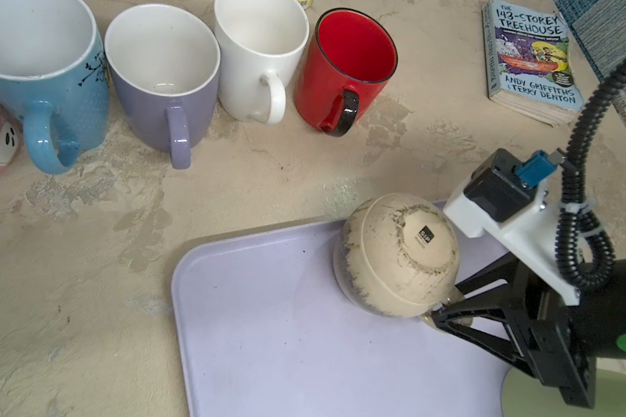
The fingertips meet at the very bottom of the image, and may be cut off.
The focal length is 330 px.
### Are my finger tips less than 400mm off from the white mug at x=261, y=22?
yes

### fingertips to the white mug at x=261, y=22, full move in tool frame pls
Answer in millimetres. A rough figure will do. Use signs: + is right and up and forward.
-19, 108, 299

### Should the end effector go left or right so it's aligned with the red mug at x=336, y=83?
right

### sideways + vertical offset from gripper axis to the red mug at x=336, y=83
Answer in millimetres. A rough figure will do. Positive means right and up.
52, 59

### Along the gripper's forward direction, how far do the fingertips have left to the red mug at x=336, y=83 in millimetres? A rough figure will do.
275

